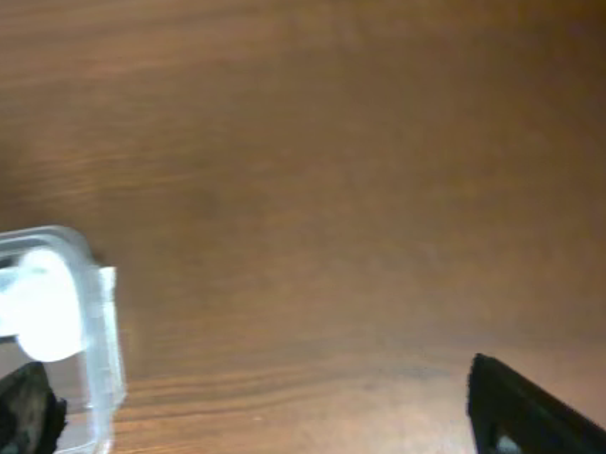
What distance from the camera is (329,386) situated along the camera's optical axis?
349mm

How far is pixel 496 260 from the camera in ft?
1.260

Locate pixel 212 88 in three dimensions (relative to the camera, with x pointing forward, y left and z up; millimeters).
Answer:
(365, 74, 112)

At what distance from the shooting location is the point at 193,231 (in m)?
0.347

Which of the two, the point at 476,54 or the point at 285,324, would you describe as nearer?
the point at 285,324

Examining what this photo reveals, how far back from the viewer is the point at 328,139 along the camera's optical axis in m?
0.375

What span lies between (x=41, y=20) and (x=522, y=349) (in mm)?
464

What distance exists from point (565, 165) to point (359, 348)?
22.8cm

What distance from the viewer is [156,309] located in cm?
33.4

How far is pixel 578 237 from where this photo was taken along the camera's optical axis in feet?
1.305

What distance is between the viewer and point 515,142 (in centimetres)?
40.2

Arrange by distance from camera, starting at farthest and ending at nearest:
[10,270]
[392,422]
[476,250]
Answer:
[476,250] → [392,422] → [10,270]

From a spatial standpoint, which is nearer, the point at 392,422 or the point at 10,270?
the point at 10,270

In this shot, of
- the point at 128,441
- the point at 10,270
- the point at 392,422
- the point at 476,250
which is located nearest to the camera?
the point at 10,270

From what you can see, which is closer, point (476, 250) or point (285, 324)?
point (285, 324)

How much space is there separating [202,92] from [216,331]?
0.189 metres

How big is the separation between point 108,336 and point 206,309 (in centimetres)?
7.8

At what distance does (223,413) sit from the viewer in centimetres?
33.3

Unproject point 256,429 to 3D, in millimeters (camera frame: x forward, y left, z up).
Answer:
(335, 35, -147)

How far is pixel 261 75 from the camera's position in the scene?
1.227 feet

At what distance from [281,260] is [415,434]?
161mm

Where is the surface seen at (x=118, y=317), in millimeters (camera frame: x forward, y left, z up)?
(329, 137, -67)

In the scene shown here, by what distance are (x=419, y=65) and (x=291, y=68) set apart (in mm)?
108
